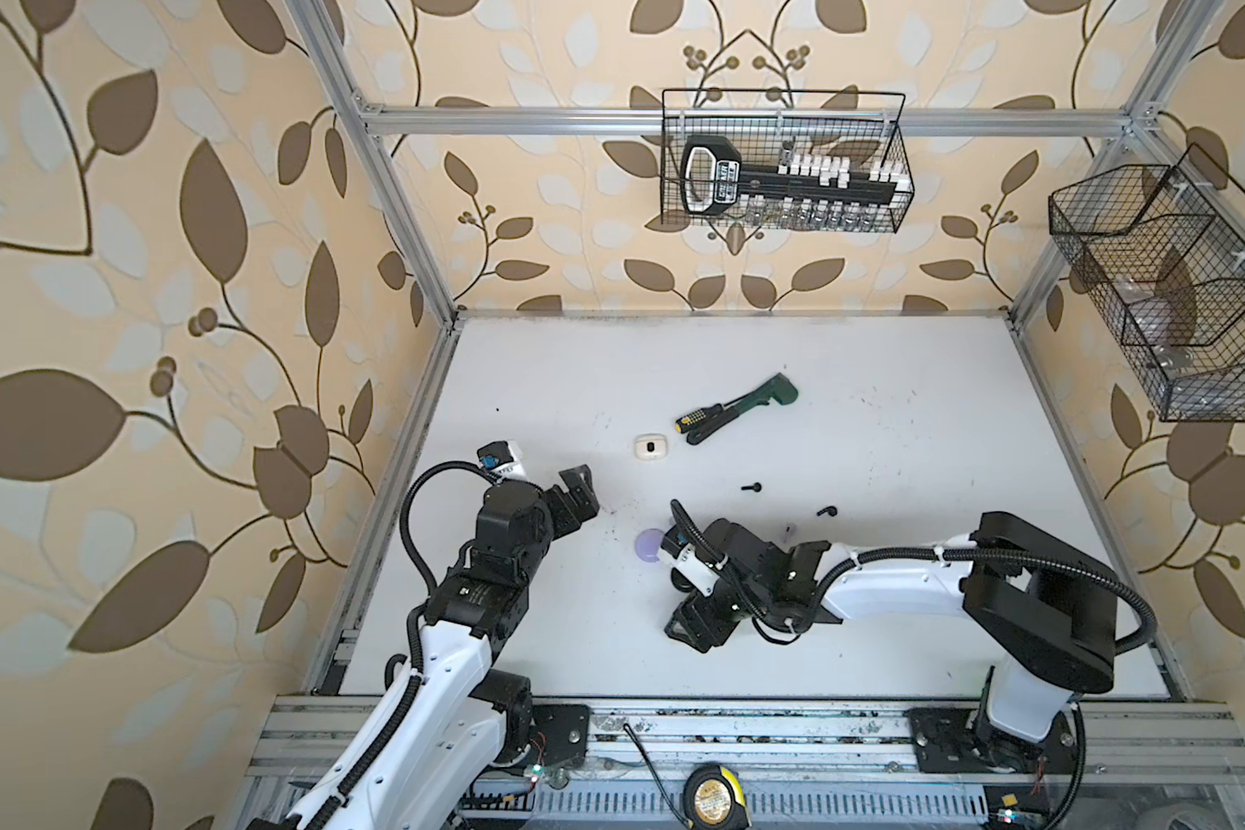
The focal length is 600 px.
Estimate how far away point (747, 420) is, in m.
1.066
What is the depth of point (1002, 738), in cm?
64.2
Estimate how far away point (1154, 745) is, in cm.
75.9
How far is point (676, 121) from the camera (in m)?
0.912
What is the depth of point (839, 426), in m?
1.054
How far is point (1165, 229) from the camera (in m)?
0.842
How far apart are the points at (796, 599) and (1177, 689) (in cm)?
62.5
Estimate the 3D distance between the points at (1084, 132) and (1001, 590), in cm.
84.3
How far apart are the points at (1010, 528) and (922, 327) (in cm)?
77.5
